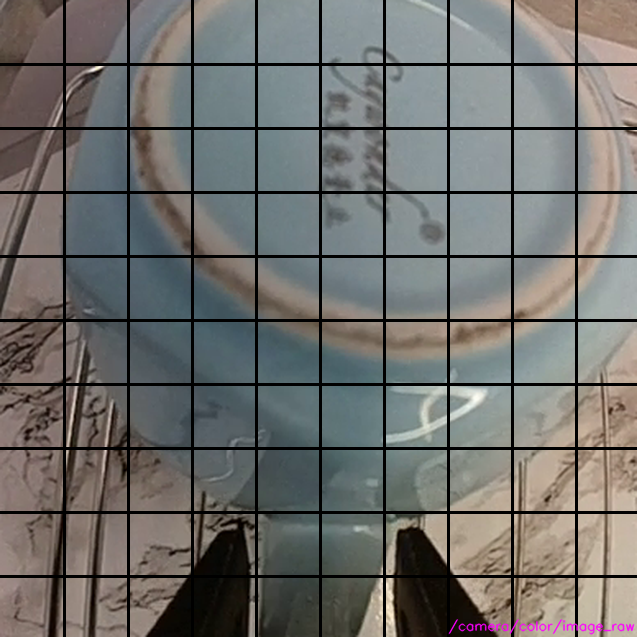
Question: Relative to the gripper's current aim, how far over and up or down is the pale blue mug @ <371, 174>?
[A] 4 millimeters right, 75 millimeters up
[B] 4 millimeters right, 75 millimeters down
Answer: [A]

